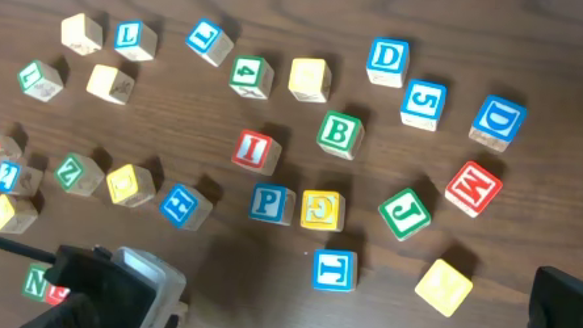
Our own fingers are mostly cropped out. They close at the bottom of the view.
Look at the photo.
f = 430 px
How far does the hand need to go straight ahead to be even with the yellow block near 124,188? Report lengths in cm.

Around 28.3 cm to go.

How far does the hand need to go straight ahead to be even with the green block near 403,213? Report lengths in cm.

Around 20.9 cm to go.

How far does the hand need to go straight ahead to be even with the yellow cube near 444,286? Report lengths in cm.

Around 17.0 cm to go.

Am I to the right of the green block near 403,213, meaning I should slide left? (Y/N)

N

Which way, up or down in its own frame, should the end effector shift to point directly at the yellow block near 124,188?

It's down.

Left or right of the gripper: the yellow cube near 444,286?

Right, I think.

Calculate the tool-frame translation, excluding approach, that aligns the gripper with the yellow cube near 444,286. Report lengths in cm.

Move the gripper 10.4 cm right and 13.9 cm down.

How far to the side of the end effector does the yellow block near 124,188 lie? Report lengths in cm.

My estimate is 16.8 cm left.

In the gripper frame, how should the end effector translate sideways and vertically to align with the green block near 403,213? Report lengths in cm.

The alignment correction needed for the green block near 403,213 in gripper coordinates is 7.9 cm right and 10.1 cm down.

